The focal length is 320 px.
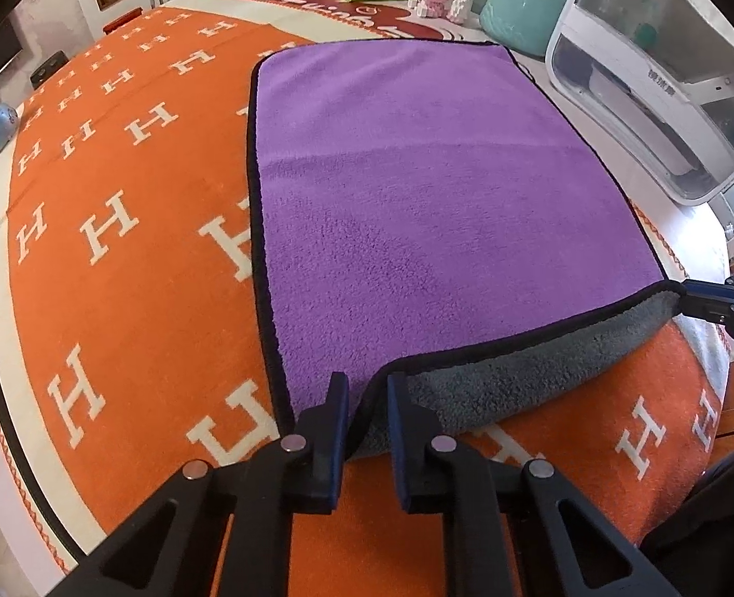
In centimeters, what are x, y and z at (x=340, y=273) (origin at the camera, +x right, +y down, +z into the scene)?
(-1.3, -1.2, 15.3)

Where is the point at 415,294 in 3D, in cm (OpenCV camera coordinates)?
(2.3, -0.2, 15.3)

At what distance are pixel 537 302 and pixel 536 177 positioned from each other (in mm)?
98

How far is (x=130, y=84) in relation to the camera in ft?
0.742

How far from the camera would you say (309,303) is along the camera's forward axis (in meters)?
0.147

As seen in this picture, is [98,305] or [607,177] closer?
[98,305]

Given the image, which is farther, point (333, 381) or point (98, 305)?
point (98, 305)

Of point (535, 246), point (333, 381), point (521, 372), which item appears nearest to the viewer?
point (333, 381)

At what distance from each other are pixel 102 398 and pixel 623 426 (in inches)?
12.05

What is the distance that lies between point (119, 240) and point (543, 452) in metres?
0.278

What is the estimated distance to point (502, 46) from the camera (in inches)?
10.50

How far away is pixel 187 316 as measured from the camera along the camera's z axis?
5.71 inches

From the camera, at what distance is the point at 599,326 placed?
0.457 feet

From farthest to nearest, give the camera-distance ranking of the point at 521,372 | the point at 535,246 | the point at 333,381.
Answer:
the point at 535,246 > the point at 521,372 > the point at 333,381

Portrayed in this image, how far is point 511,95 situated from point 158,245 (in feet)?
1.027

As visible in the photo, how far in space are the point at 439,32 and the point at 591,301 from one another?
14.30 inches

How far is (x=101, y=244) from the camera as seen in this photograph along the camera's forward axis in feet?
0.510

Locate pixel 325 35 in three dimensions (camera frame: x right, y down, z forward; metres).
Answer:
(-0.044, -0.290, 0.261)

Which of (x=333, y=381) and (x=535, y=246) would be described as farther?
(x=535, y=246)

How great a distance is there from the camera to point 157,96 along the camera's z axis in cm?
21.3

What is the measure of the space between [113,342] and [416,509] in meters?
0.171

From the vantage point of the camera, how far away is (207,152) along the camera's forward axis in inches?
7.27

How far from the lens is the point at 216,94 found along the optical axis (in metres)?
0.211
